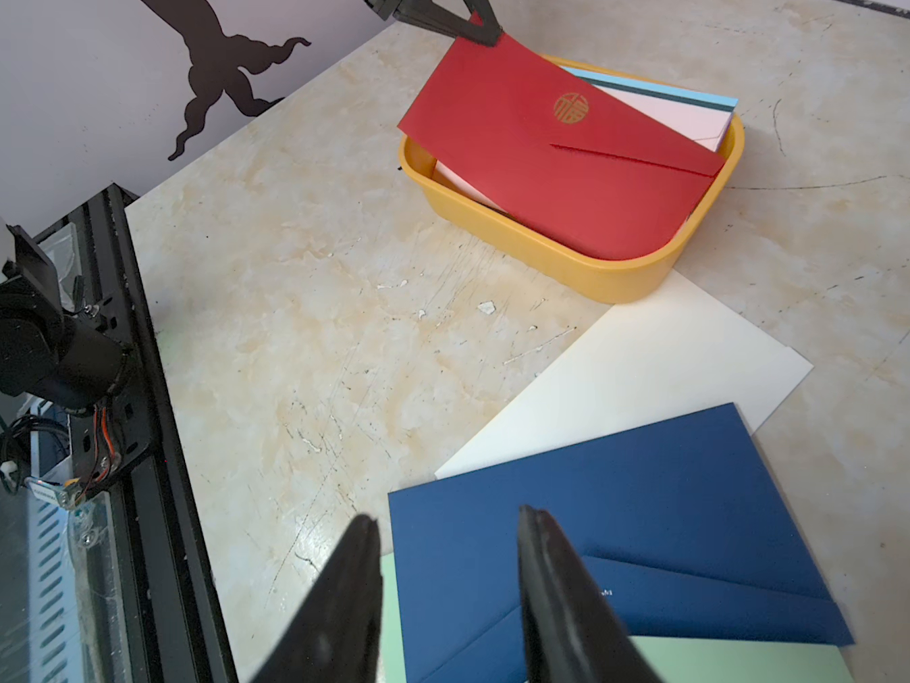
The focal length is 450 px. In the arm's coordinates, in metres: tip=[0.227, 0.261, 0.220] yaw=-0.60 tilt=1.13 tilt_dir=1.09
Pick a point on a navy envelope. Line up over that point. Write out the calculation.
Navy envelope: at (657, 504)
Going straight down, the gripper lands at: (545, 606)
Offset right in the image ≈ 0.071 m
Offset up in the image ≈ 0.045 m
Image right, in the arm's axes = (cos(yaw), sin(yaw)) = (cos(-0.60), sin(-0.60)) = (0.825, -0.565)
Image up, in the arm's axes = (-sin(yaw), cos(yaw)) = (0.565, 0.825)
Move = offset right * image right + offset up * image up = 0.071 * (0.825, -0.565) + 0.045 * (0.565, 0.825) = (0.084, -0.003) m
New position = tip + move = (0.227, 0.261) + (0.084, -0.003) = (0.311, 0.258) m
Distance to move = sqrt(0.084^2 + (-0.003)^2) = 0.084 m
Lined up before the move (within 0.02 m)? 0.084 >= 0.02, so no
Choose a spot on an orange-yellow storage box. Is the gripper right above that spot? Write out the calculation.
Orange-yellow storage box: at (588, 270)
Going straight down, the gripper lands at: (545, 606)
Offset right in the image ≈ 0.054 m
Offset up in the image ≈ 0.165 m
Image right, in the arm's axes = (cos(yaw), sin(yaw)) = (cos(-0.60), sin(-0.60)) = (0.825, -0.565)
Image up, in the arm's axes = (-sin(yaw), cos(yaw)) = (0.565, 0.825)
Move = offset right * image right + offset up * image up = 0.054 * (0.825, -0.565) + 0.165 * (0.565, 0.825) = (0.138, 0.106) m
New position = tip + move = (0.227, 0.261) + (0.138, 0.106) = (0.365, 0.367) m
Distance to move = sqrt(0.138^2 + 0.106^2) = 0.174 m
Lined up (within 0.02 m)? 0.174 >= 0.02, so no
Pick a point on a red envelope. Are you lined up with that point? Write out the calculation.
Red envelope: at (553, 169)
Going straight down, the gripper lands at: (545, 606)
Offset right in the image ≈ 0.044 m
Offset up in the image ≈ 0.255 m
Image right, in the arm's axes = (cos(yaw), sin(yaw)) = (cos(-0.60), sin(-0.60)) = (0.825, -0.565)
Image up, in the arm's axes = (-sin(yaw), cos(yaw)) = (0.565, 0.825)
Move = offset right * image right + offset up * image up = 0.044 * (0.825, -0.565) + 0.255 * (0.565, 0.825) = (0.180, 0.186) m
New position = tip + move = (0.227, 0.261) + (0.180, 0.186) = (0.407, 0.447) m
Distance to move = sqrt(0.180^2 + 0.186^2) = 0.259 m
Lined up (within 0.02 m)? 0.259 >= 0.02, so no
